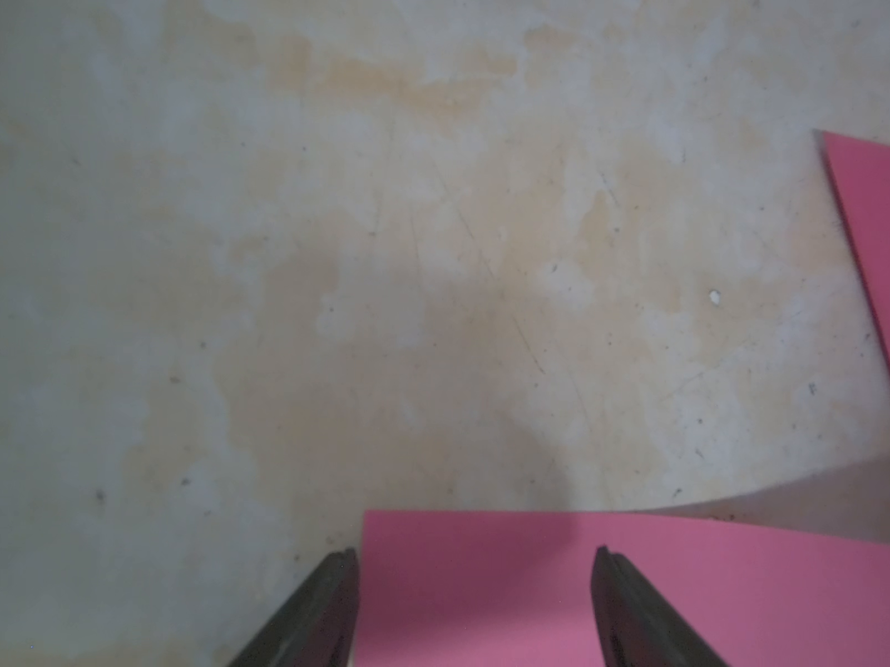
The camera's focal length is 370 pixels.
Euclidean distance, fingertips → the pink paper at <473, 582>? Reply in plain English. The gap from the gripper tips to the pink paper at <473, 582> is around 0.009 m.
